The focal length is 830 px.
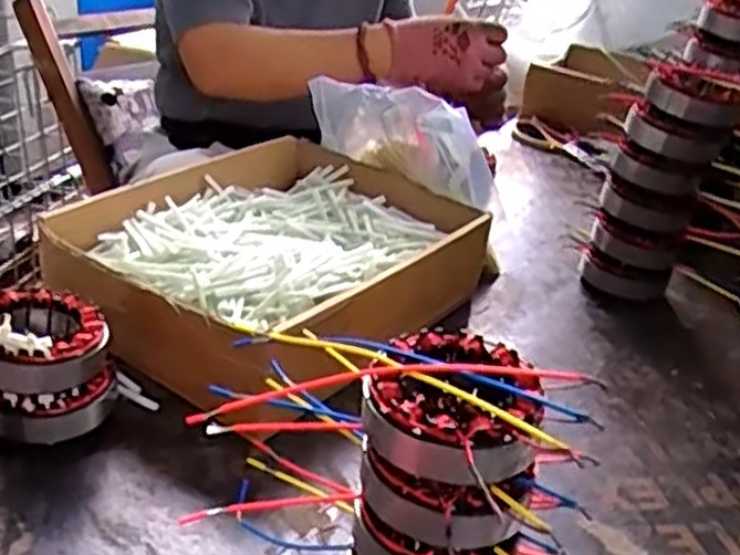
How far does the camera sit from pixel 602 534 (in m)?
0.532

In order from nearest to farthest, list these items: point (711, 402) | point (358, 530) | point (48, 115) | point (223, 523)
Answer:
point (358, 530)
point (223, 523)
point (711, 402)
point (48, 115)

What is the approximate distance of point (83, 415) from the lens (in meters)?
0.536

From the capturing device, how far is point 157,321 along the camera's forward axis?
579 mm

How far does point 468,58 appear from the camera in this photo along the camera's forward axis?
3.147 feet

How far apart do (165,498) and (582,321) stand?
0.426 meters

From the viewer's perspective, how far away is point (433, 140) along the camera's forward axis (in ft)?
2.660

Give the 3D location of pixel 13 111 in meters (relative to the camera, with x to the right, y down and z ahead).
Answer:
(-0.574, -0.268, 1.323)

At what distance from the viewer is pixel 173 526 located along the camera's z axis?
1.617 feet

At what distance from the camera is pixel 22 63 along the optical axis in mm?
1276

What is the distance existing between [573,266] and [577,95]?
639 mm

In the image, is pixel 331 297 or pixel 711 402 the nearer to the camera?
pixel 331 297

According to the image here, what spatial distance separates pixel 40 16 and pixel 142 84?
0.168m

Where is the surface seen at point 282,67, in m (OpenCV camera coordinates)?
(-0.096, -0.230, 0.906)

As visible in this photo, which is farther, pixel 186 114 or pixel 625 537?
pixel 186 114

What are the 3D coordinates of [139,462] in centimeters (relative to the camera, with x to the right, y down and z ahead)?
(-15.1, 12.1, 53.8)

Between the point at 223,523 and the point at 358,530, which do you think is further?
the point at 223,523

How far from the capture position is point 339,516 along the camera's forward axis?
1.688 ft

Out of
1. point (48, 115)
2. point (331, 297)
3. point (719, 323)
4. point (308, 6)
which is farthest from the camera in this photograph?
point (48, 115)

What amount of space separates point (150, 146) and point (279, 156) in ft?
1.368

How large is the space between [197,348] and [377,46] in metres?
0.466

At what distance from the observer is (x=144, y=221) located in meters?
0.682

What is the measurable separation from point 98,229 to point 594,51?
97.1cm
